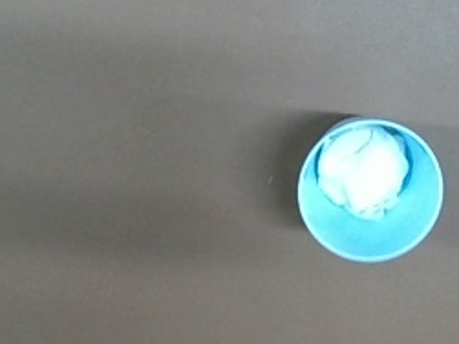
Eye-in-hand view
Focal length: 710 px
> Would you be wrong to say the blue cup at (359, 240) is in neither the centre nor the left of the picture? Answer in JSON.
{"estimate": "no"}
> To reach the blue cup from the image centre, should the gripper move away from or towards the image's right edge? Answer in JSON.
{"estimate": "towards"}
